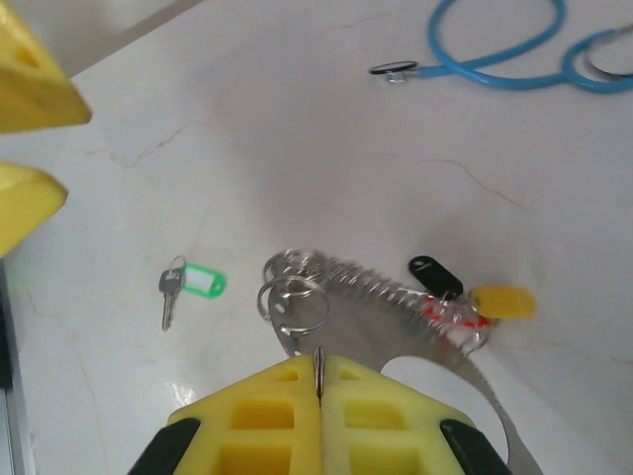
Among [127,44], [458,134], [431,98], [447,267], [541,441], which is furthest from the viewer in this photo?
[127,44]

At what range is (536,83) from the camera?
0.34 meters

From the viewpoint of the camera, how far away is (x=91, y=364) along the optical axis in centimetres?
31.8

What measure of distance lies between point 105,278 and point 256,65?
0.901 feet

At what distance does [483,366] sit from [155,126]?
0.39 meters

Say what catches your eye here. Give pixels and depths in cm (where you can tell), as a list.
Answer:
- keyring (385, 288)
- green tag (202, 282): 32.7 cm

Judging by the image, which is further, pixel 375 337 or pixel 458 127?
pixel 458 127

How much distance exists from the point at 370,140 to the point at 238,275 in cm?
16.9

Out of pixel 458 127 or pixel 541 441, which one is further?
pixel 458 127

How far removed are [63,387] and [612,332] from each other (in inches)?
16.03

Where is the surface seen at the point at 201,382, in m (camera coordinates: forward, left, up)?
(0.292, 0.086, -0.109)

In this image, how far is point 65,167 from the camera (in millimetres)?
429

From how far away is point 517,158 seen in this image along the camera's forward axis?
316mm

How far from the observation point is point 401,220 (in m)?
0.32

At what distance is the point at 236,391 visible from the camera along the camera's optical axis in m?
0.07

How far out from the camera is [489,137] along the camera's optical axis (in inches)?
13.03

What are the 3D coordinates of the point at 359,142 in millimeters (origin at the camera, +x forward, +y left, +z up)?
(357, -41, 87)

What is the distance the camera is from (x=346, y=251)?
1.027 feet
